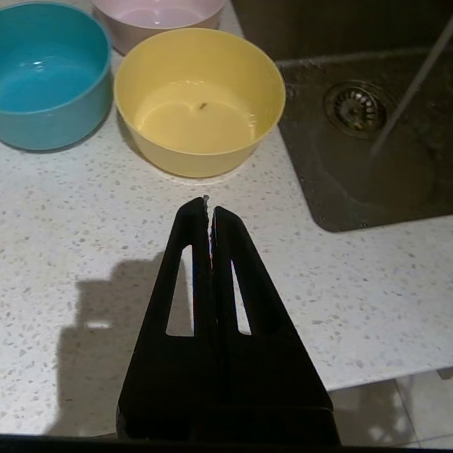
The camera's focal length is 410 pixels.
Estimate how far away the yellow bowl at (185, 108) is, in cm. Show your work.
True size ≈ 11.8 cm
Endpoints: (145, 155), (244, 40)
Size in the image = √((244 − 145)² + (155 − 40)²) = 152 px
Depth = focal length × true size / size in the image = 410 × 11.8 / 152 = 31.8 cm
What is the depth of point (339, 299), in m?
0.277
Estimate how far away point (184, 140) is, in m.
0.328
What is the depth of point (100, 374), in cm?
25.3
